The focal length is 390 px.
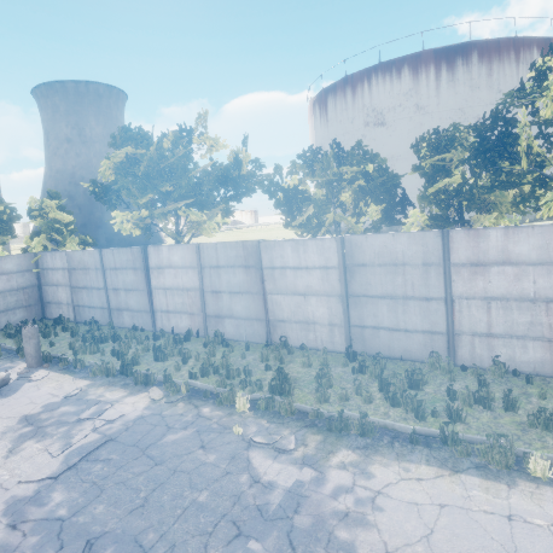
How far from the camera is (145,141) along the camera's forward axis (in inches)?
622

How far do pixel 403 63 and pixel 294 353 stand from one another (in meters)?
70.0

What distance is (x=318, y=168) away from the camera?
17840mm

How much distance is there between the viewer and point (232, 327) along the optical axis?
14.6 m

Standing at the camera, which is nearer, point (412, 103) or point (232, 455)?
point (232, 455)

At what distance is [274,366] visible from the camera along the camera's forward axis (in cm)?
1193

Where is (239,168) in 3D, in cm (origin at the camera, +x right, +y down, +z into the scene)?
(-163, -475, 1646)

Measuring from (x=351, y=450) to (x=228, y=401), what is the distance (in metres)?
3.29

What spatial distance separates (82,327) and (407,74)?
6880cm

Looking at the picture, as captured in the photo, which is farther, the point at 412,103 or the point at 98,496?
the point at 412,103

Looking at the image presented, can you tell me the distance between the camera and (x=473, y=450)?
24.1 ft

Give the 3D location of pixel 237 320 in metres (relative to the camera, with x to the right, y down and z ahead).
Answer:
(-1.49, 1.58, 14.44)

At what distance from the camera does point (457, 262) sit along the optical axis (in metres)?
10.5

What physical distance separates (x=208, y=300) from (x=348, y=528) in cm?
1023

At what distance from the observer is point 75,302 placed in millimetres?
19318

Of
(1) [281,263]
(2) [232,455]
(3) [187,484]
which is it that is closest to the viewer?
(3) [187,484]

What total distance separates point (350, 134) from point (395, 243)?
69.7 metres

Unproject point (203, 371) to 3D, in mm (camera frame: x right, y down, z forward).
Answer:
(-2158, 2716, 11419)

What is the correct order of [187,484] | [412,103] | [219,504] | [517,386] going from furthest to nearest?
[412,103] > [517,386] > [187,484] > [219,504]

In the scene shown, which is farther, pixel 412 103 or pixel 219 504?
pixel 412 103

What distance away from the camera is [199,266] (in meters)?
14.8

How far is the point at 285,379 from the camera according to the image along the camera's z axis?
9.85 metres

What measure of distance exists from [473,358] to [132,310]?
13.4m
